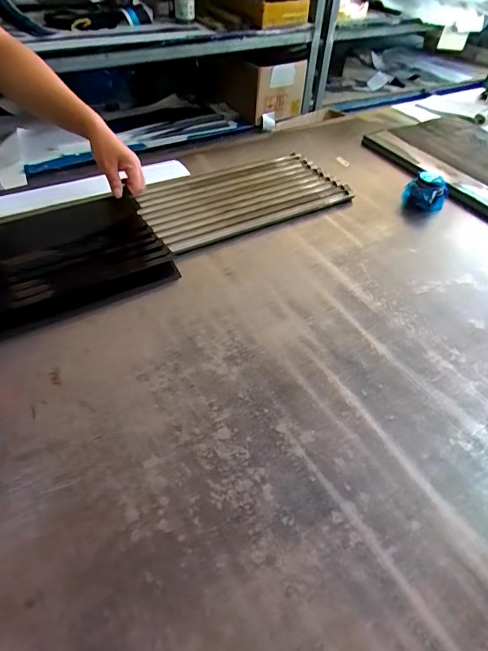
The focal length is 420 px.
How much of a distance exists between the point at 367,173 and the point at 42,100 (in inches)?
26.24

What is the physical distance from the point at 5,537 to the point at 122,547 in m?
0.111

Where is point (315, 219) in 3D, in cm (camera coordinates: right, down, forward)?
(13.7, -20.6, 81.5)

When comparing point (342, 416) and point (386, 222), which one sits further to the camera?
point (386, 222)

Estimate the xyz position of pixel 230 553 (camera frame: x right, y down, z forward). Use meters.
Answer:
(-0.013, 0.218, 0.404)

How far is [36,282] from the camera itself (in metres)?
0.611

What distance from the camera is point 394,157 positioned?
1.037 metres

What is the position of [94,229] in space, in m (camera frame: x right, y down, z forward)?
(-0.253, -0.162, 0.715)

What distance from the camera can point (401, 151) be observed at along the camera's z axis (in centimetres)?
105.8

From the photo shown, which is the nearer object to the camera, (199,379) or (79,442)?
(79,442)

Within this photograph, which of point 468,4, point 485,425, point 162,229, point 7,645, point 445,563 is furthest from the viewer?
point 468,4

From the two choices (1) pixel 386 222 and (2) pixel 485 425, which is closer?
(2) pixel 485 425

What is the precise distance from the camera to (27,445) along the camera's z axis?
1.526 ft

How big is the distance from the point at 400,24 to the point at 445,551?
2.316m

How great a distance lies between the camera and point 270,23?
1.587 m

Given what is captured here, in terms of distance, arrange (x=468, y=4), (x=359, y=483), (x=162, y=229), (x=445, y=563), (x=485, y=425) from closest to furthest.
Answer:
(x=445, y=563)
(x=359, y=483)
(x=485, y=425)
(x=162, y=229)
(x=468, y=4)

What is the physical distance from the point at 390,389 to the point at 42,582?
432 millimetres

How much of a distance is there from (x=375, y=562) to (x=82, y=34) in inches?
64.10

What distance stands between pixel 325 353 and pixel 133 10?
1.612 m

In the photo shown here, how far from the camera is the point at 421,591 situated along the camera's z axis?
0.387 m

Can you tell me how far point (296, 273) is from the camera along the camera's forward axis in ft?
2.255

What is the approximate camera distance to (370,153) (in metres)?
1.038

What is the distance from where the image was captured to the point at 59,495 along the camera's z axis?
43.4cm
